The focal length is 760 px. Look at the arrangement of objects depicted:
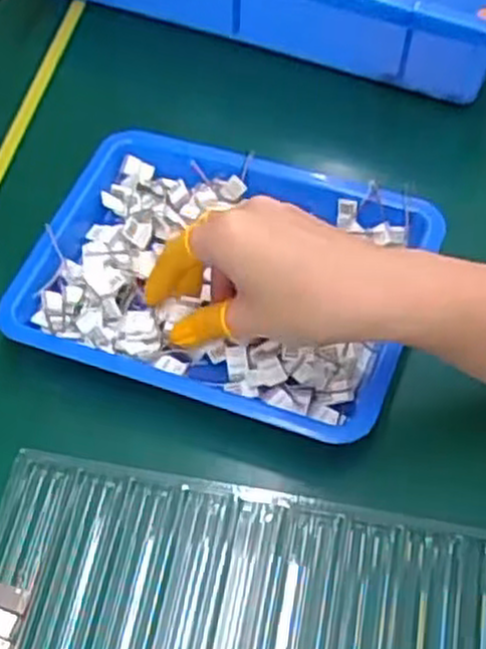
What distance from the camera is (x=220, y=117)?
622 millimetres

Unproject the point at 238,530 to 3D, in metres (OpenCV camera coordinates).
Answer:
(-0.002, 0.104, 0.376)

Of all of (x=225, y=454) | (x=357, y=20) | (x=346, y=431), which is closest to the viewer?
(x=346, y=431)

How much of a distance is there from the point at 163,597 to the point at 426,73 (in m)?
0.386

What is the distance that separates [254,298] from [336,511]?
113mm

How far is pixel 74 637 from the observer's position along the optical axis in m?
0.342

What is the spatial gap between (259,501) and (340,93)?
1.104 feet

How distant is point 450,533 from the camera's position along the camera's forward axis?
0.375 meters

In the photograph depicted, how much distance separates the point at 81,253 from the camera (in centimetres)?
48.6

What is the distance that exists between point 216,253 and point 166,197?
0.396ft

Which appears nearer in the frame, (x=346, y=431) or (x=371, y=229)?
(x=346, y=431)

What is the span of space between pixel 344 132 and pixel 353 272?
258 millimetres

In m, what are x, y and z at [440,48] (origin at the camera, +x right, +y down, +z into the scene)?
(0.118, -0.162, 0.542)

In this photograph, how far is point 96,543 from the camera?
0.371 meters

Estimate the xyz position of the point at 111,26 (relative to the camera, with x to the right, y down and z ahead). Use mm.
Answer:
(-104, -220, 648)

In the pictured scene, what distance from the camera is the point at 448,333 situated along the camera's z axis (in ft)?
1.215

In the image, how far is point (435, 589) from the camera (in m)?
0.363

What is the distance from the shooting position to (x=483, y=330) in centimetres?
37.1

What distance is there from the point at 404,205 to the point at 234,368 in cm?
14.2

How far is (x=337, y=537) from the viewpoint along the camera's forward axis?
374mm

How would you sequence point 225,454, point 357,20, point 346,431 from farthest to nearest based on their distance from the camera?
point 357,20 > point 225,454 > point 346,431

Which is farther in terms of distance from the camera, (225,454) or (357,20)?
(357,20)
